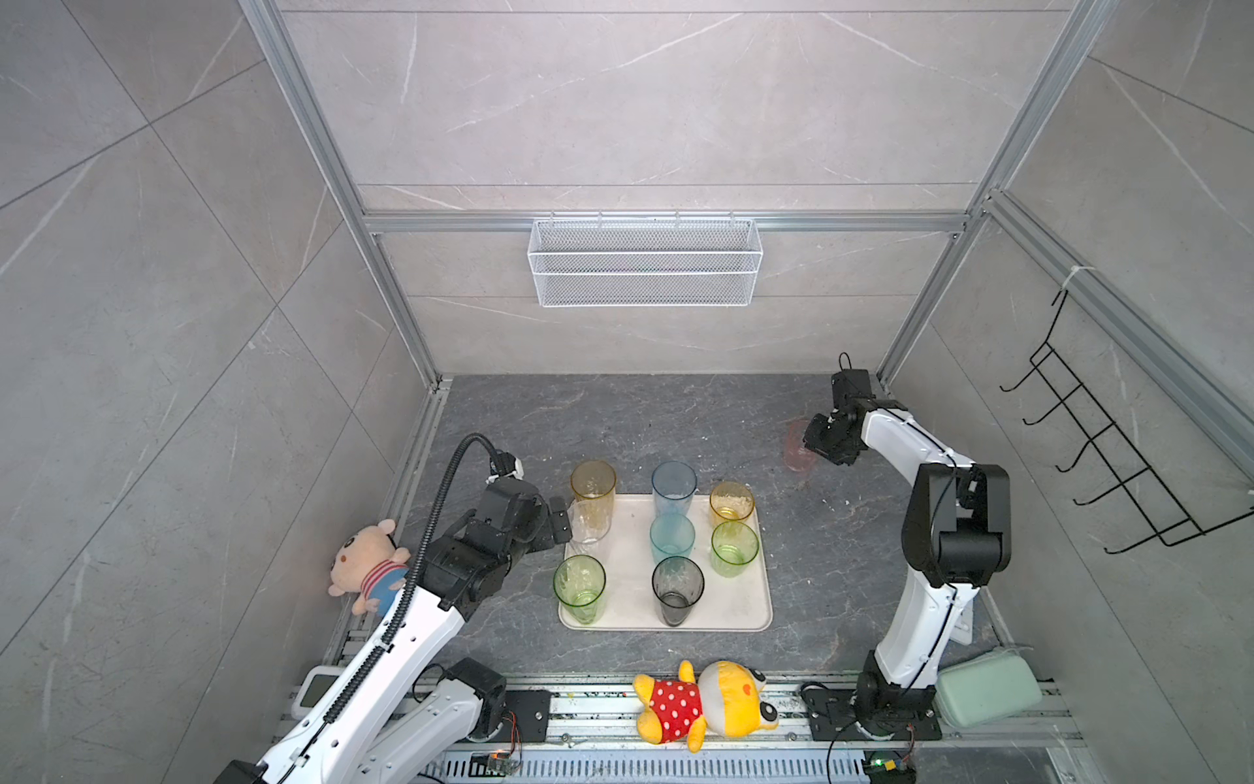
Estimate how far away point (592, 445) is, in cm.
110.2
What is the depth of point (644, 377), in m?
1.238
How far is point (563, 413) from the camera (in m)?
1.162
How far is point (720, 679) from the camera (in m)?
0.719
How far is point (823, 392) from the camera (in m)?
1.209
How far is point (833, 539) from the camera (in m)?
0.950
